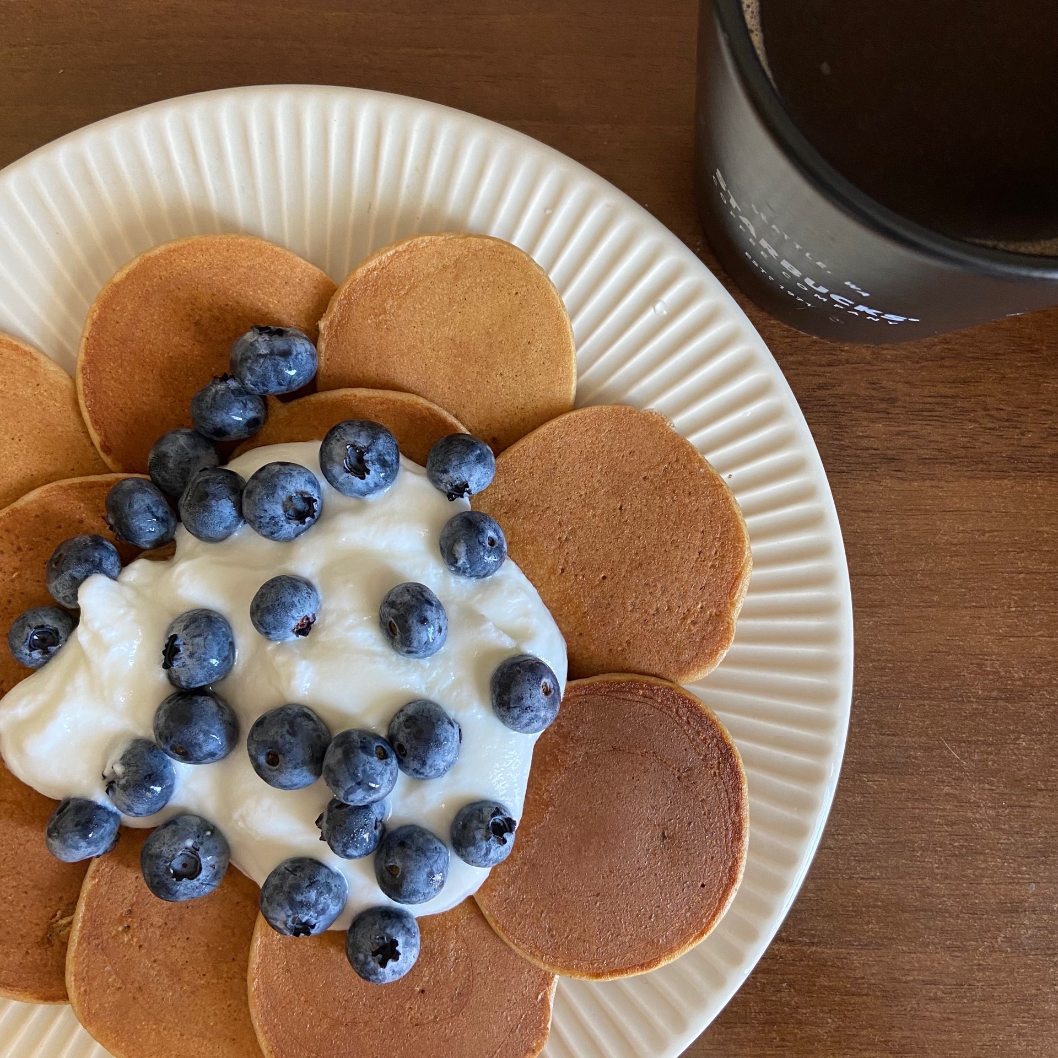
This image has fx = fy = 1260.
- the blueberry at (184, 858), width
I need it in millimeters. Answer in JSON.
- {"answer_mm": 18}
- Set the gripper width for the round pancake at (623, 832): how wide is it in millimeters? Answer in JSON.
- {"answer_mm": 67}
